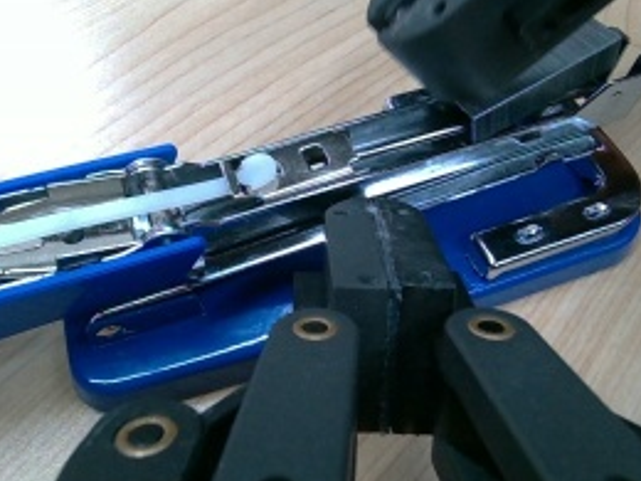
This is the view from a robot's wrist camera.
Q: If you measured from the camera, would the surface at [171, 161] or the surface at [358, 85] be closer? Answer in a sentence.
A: The surface at [171, 161] sits closer.
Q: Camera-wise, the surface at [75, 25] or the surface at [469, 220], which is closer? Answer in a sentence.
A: I'd say the surface at [469, 220].
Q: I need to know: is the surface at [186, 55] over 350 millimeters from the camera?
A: no
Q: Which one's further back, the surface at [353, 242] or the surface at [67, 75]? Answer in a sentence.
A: The surface at [67, 75] is the farther one.
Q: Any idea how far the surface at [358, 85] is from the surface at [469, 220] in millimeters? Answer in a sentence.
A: It comes to 69 millimeters.
